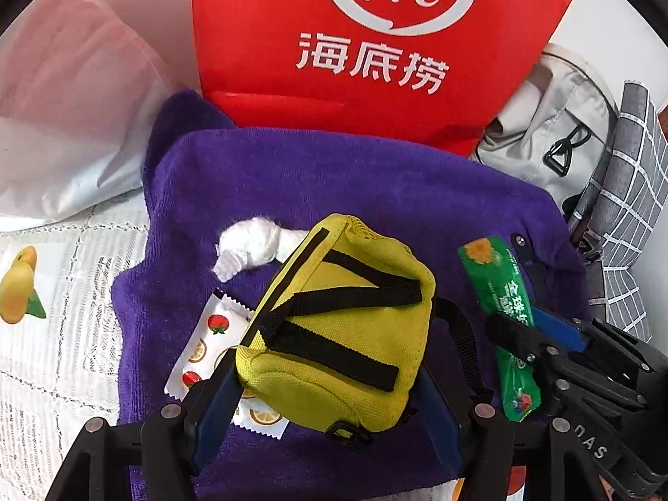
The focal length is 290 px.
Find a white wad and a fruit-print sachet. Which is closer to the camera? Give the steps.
White wad: at (253, 246), depth ≈ 15.1 cm
Fruit-print sachet: at (202, 352), depth ≈ 12.8 cm
Depths: 12.8 < 15.1
Answer: fruit-print sachet
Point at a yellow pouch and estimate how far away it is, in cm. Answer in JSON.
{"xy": [339, 343], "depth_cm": 10.5}
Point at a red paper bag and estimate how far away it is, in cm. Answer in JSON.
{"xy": [378, 50], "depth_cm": 12.9}
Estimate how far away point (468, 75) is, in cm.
13.8
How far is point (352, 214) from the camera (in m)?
0.186
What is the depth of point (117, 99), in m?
0.110
